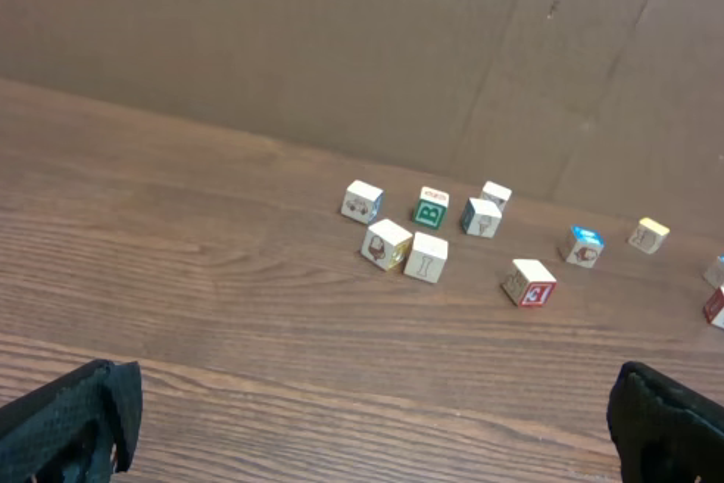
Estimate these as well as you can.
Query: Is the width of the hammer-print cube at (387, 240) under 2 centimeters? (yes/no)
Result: No
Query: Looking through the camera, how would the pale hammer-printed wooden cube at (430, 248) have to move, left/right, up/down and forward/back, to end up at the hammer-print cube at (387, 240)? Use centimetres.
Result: 4 centimeters to the left / 1 centimeter up / 0 centimeters back
